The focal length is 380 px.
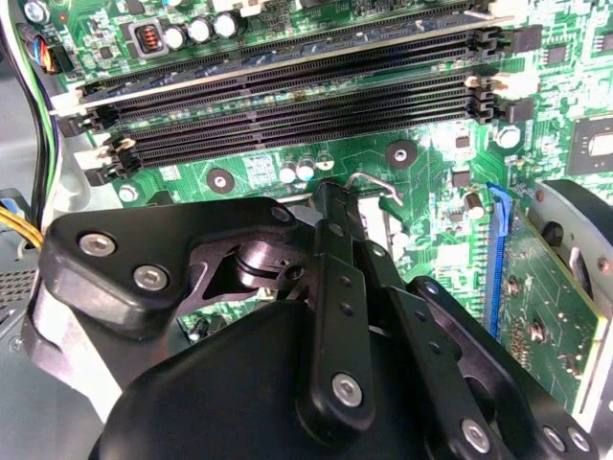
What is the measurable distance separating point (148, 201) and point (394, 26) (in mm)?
121

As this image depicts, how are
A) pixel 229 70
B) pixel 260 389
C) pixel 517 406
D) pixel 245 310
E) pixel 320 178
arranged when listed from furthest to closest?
pixel 245 310 → pixel 320 178 → pixel 229 70 → pixel 517 406 → pixel 260 389

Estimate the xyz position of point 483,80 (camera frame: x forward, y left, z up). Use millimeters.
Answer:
(116, -55, 46)

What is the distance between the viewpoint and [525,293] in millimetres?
135

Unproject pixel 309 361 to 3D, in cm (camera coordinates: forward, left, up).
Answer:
(6.9, -0.1, -2.4)

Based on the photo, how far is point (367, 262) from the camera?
116 millimetres

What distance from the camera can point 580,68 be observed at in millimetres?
125

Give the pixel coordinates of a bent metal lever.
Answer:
(388, 186)

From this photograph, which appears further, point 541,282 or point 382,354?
point 541,282

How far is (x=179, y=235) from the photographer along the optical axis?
0.084 m

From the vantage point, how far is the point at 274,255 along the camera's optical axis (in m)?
0.110

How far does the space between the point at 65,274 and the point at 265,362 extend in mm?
39

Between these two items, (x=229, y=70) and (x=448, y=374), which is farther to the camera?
(x=229, y=70)

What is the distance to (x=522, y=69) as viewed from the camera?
4.98 inches

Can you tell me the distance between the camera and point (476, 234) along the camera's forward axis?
163mm

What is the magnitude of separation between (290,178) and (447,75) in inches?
2.71

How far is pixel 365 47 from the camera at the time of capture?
102 millimetres

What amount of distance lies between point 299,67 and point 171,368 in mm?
105
